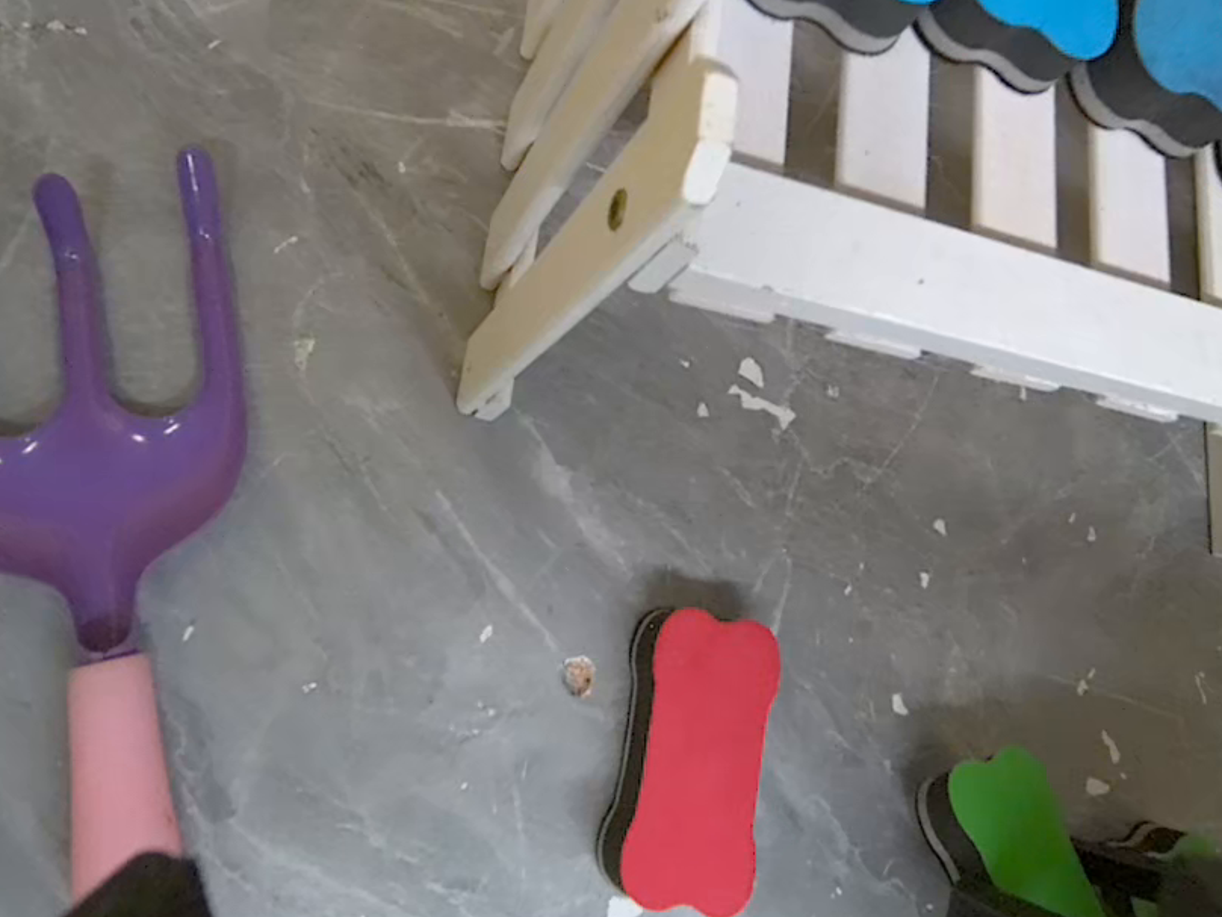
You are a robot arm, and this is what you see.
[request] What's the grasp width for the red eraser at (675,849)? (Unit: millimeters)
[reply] 37
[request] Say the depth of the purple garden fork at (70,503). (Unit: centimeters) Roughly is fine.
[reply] 24
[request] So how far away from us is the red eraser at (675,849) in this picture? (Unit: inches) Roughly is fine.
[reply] 10
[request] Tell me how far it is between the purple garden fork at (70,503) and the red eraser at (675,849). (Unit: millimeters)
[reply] 170
